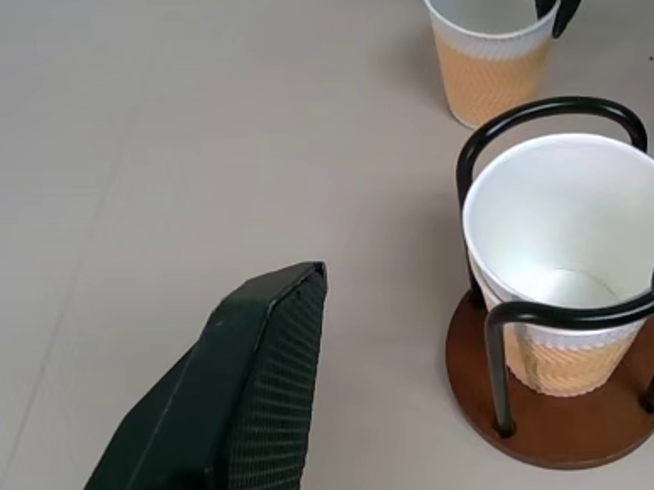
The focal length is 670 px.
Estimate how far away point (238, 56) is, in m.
0.451
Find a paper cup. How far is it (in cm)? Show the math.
Pixel: (487, 19)
Opposite edges: (435, 43), (554, 15)
Apparent size = √((554 − 435)² + (43 − 15)²) = 122 px
Actual size ≈ 5.9 cm
Distance = focal length × actual size / apparent size = 670 × 5.9 / 122 = 32.4 cm
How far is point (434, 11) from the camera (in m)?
0.321
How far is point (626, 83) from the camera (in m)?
0.390
